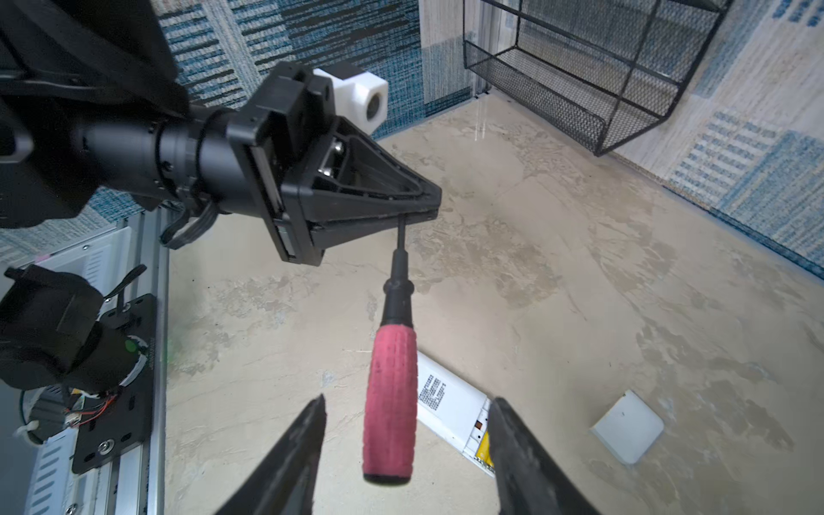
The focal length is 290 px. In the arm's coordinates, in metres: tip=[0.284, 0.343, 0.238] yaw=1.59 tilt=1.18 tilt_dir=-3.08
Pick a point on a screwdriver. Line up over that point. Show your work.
Screwdriver: at (390, 413)
Spot straight below the gripper: (408, 430)
Gap right in the image ≈ -0.007 m
Gap up in the image ≈ 0.004 m
Image right, in the arm's axes = (cos(yaw), sin(yaw)) = (cos(1.59), sin(1.59)) = (-0.019, 1.000)
Image up, in the arm's axes = (-sin(yaw), cos(yaw)) = (-1.000, -0.019)
Move = gap right * image right + gap up * image up = -0.007 * (-0.019, 1.000) + 0.004 * (-1.000, -0.019) = (-0.004, -0.007) m
Target = tip + move = (0.284, 0.343) + (-0.004, -0.007) = (0.280, 0.336) m
Length of the move = sqrt((-0.004)^2 + (-0.007)^2) = 0.008 m
Already lined up (within 0.02 m)? 0.008 < 0.02, so yes
